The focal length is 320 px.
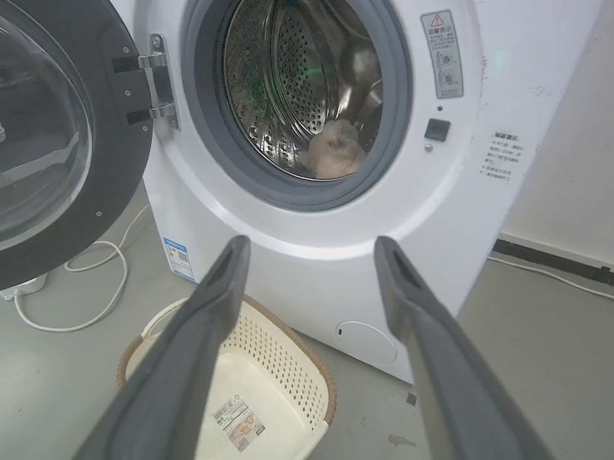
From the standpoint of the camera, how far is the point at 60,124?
0.357 meters

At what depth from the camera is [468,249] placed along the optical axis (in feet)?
1.248

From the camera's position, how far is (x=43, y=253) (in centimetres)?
44.2

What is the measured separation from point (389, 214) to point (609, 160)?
25.88 inches

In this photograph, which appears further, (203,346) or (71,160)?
(71,160)

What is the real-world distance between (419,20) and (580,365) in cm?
76.2

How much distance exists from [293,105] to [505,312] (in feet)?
2.422

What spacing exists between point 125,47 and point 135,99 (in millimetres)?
70

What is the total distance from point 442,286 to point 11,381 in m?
0.797

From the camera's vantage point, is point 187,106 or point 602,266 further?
point 602,266

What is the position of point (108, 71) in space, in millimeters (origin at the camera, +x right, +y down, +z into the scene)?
(-271, -217, 412)

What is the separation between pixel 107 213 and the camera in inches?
19.24

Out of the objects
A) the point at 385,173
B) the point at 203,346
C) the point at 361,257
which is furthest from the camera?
the point at 361,257

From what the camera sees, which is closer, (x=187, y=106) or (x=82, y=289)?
(x=187, y=106)

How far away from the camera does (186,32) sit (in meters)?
0.426

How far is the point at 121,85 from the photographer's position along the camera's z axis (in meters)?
0.431

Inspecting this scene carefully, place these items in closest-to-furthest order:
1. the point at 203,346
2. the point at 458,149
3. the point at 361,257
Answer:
the point at 203,346
the point at 458,149
the point at 361,257

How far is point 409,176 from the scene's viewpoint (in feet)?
1.270

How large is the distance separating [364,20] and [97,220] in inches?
18.38

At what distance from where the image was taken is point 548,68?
0.260 m

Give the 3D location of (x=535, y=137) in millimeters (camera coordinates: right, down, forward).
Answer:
(214, -88, 290)

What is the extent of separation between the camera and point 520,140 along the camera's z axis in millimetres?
297

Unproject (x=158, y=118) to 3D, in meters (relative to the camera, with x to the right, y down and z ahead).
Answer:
(-0.253, -0.190, 0.522)
